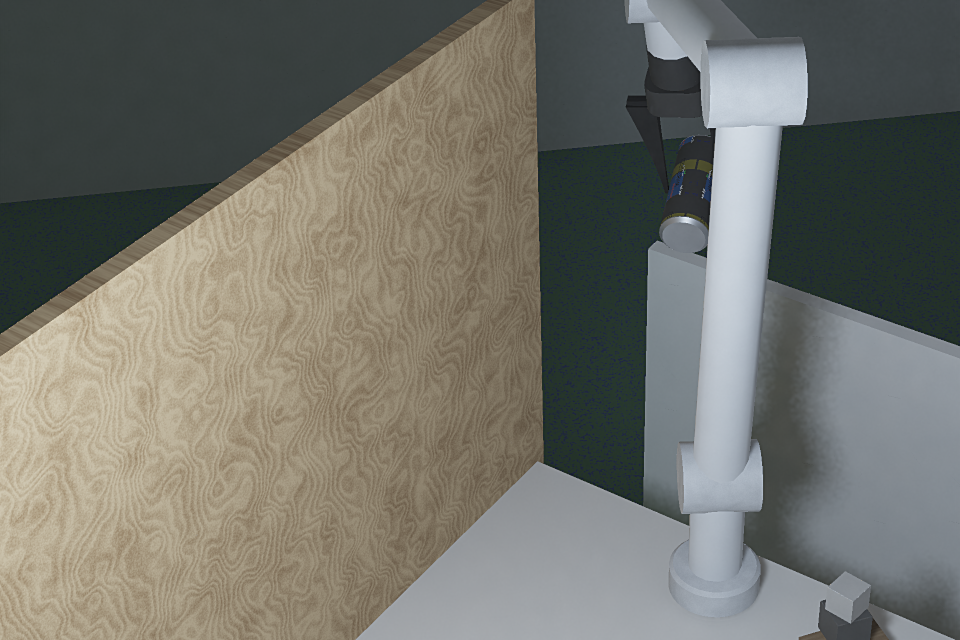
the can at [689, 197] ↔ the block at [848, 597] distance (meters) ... 0.44
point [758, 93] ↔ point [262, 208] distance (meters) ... 0.41
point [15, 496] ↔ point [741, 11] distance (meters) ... 3.16
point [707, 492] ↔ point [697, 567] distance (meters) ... 0.12
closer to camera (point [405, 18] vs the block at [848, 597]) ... block at [848, 597]
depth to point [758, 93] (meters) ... 1.54
